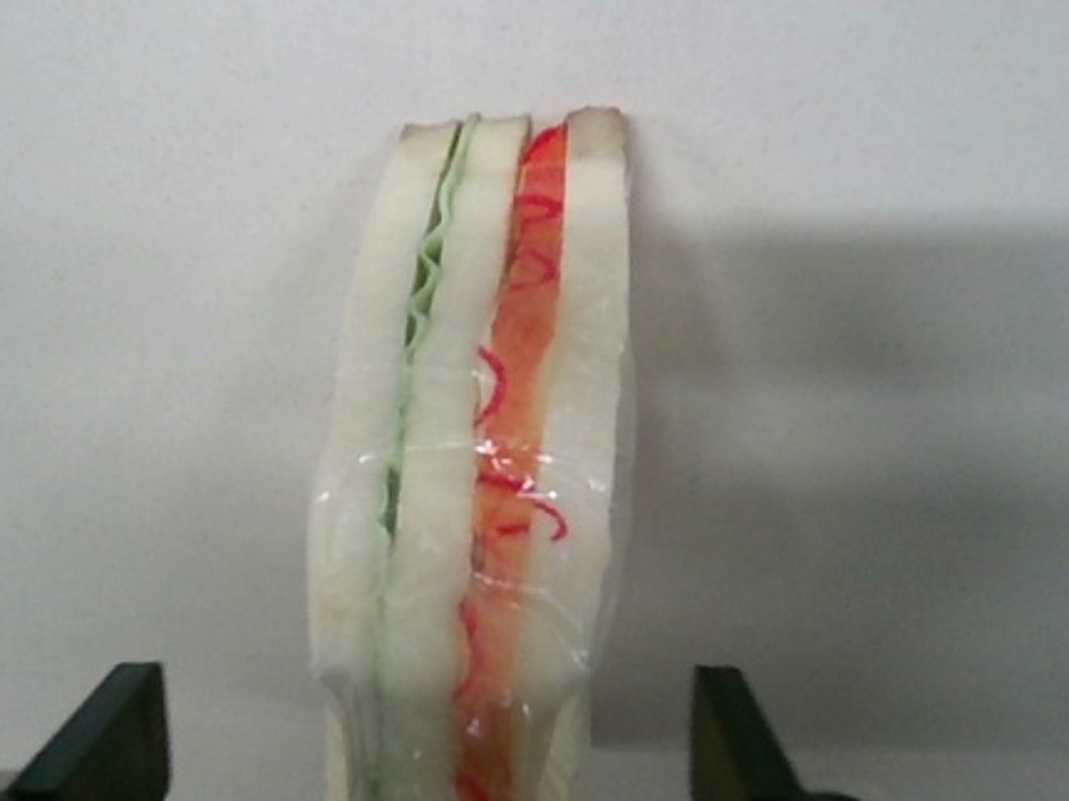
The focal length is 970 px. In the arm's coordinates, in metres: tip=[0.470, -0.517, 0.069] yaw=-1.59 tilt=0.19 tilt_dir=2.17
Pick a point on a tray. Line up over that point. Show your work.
Tray: at (63, 92)
Where the gripper would land: (436, 685)
Offset right in the picture ≈ -0.096 m
Offset up in the picture ≈ 0.098 m
Picture right, in the arm's axes = (cos(yaw), sin(yaw)) = (cos(-1.59), sin(-1.59)) = (-0.019, -1.000)
Picture up, in the arm's axes = (-sin(yaw), cos(yaw)) = (1.000, -0.019)
Move = offset right · picture right + offset up · picture up = -0.096 · (-0.019, -1.000) + 0.098 · (1.000, -0.019) = (0.100, 0.094) m
Target = tip + move = (0.470, -0.517) + (0.100, 0.094) = (0.570, -0.423) m
Length of the move = √(0.100² + 0.094²) = 0.137 m
Lined up before the move (within 0.02 m)? 0.137 ≥ 0.02, so no
